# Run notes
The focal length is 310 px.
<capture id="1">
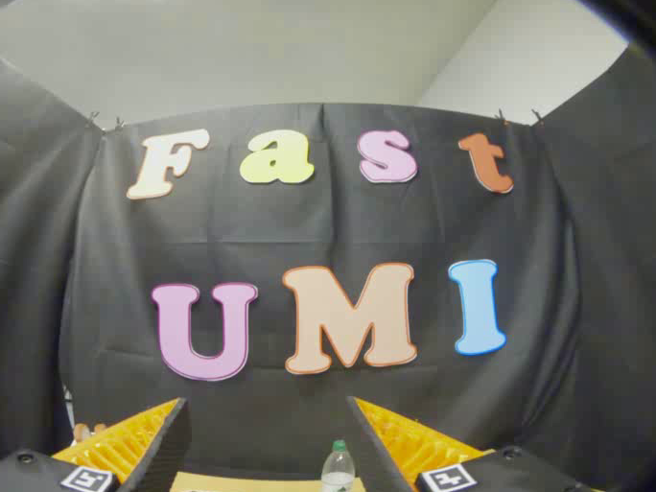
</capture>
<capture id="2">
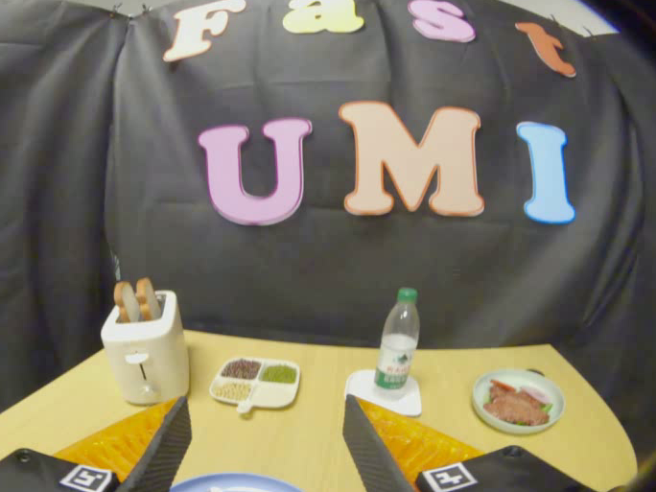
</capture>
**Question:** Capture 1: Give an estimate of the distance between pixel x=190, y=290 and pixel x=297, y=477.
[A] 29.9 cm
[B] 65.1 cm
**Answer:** [B] 65.1 cm

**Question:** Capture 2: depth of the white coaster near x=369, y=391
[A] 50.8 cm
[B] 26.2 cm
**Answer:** [A] 50.8 cm

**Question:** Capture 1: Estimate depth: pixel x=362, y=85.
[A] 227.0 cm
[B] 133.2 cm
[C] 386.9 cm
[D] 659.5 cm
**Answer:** [A] 227.0 cm

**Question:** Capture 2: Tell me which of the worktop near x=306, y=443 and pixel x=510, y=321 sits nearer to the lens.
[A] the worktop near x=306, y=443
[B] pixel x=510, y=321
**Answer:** [A] the worktop near x=306, y=443

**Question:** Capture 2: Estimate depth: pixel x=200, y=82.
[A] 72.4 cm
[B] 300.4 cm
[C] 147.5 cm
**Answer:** [A] 72.4 cm

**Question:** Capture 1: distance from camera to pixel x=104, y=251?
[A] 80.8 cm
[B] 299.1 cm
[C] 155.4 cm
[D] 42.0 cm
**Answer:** [A] 80.8 cm

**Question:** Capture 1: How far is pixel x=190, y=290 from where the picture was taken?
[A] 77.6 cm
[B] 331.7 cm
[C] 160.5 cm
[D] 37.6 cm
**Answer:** [A] 77.6 cm

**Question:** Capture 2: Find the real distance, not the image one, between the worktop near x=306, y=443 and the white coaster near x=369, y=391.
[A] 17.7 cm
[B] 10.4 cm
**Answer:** [A] 17.7 cm

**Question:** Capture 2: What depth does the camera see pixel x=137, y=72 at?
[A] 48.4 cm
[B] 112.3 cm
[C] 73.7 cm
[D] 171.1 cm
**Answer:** [C] 73.7 cm

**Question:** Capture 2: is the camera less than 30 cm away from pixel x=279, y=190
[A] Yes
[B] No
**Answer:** [B] No

